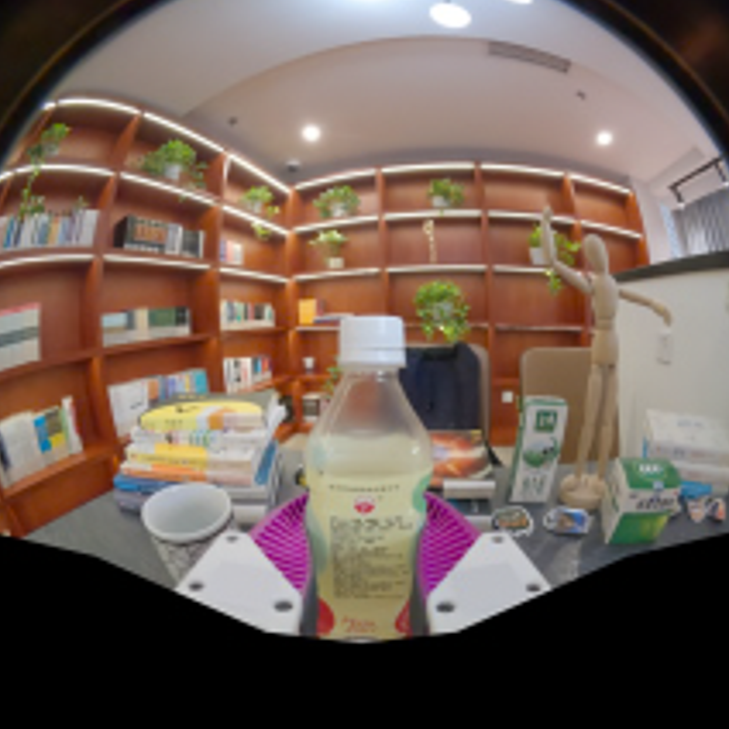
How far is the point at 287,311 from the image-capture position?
8.329 feet

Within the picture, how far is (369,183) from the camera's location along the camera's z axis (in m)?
2.25

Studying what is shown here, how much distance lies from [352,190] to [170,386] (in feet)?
6.85

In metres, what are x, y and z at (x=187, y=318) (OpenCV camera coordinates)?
(-1.048, -0.280, 1.545)

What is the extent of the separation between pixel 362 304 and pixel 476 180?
1413mm

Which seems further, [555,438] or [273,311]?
[273,311]

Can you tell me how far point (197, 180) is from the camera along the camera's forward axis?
1276mm

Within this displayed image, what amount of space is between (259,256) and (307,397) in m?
1.36

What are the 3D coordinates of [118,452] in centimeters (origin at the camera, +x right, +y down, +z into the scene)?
(-115.4, 40.5, 99.4)

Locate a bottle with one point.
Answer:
(369,452)

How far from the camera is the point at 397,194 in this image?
2.20 metres

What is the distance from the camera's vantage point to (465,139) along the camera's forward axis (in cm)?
170.2

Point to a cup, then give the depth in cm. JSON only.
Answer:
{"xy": [187, 520], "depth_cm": 19.4}

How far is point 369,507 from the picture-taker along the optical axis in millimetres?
96

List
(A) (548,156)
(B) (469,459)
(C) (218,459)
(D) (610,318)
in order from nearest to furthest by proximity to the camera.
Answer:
(D) (610,318), (C) (218,459), (B) (469,459), (A) (548,156)

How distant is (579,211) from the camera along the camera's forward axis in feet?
5.62

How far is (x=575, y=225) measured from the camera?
65.64 inches

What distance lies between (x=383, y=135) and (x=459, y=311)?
1480 millimetres

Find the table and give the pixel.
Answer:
(98, 538)
